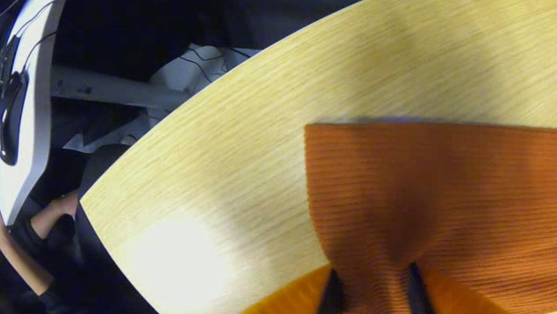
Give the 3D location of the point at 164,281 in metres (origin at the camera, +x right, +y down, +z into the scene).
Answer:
(-0.091, 0.097, 0.176)

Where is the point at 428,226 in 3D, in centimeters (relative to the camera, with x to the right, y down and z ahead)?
(6.6, 3.7, 11.2)

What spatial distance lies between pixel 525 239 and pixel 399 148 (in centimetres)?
8.9

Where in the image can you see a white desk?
(32, 71)

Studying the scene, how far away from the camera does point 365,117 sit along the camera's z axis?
0.416 ft

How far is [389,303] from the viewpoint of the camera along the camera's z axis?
0.382 feet

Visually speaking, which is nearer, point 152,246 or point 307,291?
point 307,291

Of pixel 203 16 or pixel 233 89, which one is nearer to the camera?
pixel 233 89

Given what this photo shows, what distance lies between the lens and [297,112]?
0.137 m

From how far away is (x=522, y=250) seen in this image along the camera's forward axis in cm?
9.8

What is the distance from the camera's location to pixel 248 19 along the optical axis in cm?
83.8

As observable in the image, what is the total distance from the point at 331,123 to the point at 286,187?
43mm

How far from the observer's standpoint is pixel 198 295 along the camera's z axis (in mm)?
169

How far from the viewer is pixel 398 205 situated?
115 mm

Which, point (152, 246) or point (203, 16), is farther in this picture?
point (203, 16)

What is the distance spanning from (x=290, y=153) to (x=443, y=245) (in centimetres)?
9.1

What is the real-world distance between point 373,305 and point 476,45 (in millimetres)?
162

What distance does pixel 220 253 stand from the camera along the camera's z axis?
6.22 inches
